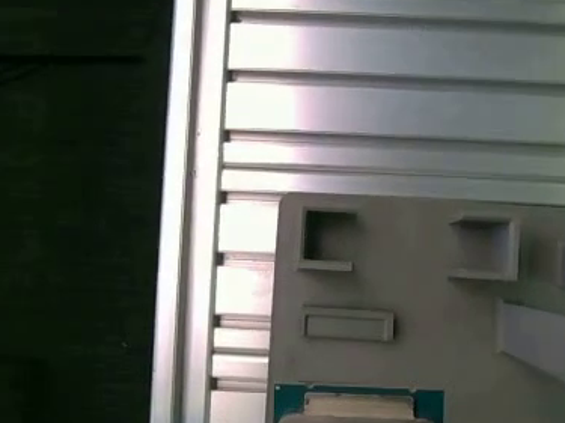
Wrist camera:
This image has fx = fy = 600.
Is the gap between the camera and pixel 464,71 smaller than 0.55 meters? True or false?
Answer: true
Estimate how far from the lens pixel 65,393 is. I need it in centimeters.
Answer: 123 centimeters
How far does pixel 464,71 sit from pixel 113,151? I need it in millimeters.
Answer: 991 millimeters
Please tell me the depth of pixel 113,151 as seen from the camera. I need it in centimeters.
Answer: 126 centimeters
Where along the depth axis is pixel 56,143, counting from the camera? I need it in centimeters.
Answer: 127 centimeters
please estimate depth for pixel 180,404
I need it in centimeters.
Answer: 39 centimeters
